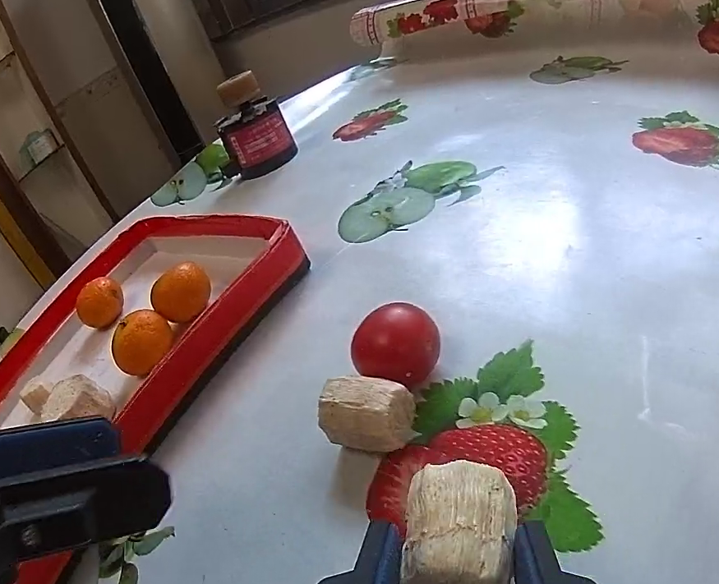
> What is the direct line distance between the surface at (x=343, y=477) and the surface at (x=250, y=443)? Answer in cm.
4.8
> Please report the distance between the lens and the surface at (x=706, y=361). Answer in cm.
14.2
> For the surface at (x=149, y=420) and the surface at (x=251, y=29), which is farther from the camera?
surface at (x=251, y=29)
> Which is nearest the camera out of the surface at (x=250, y=443) and the surface at (x=324, y=254)?
surface at (x=250, y=443)
> What's the camera depth reading for the surface at (x=343, y=477)? Answer in cm.
16.4
> Depth reading at the surface at (x=130, y=436)? Answer in cm.
19.8
